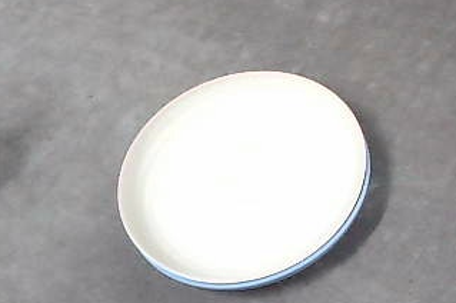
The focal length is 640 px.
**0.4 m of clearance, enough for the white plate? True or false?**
True.

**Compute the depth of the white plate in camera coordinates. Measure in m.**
About 0.528 m.

